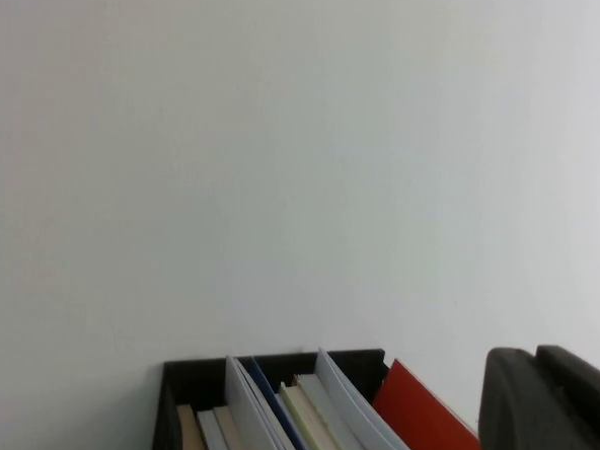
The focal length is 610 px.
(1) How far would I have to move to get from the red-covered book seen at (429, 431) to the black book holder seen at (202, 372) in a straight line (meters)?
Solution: 0.217 meters
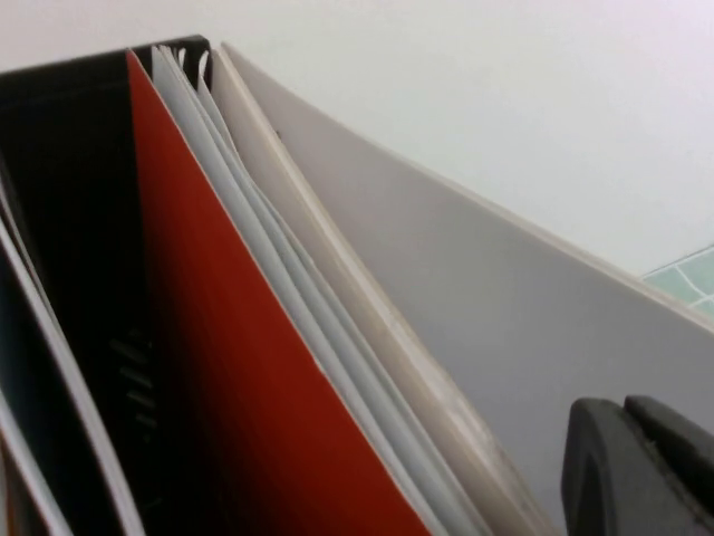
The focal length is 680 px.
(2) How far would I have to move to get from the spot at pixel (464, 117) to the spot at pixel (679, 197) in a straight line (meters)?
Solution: 0.240 meters
